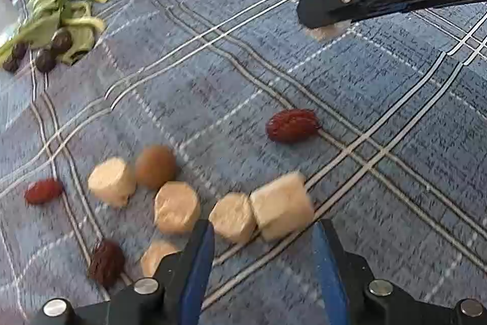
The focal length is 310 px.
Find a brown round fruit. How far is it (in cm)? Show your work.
Location: (156, 165)
Edge pixels: (135, 177), (176, 156)
Apparent size = √((176 - 135)² + (177 - 156)²) = 46 px
Physical size ≈ 2.6 cm
Depth = focal length × physical size / apparent size = 310 × 2.6 / 46 = 17.5 cm
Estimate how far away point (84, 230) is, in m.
0.16
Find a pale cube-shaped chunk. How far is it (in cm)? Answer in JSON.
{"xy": [283, 212], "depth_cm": 13.8}
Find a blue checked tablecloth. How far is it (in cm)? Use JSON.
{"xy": [417, 172], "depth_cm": 15.8}
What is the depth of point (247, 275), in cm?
14.2
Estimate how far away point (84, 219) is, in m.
0.17
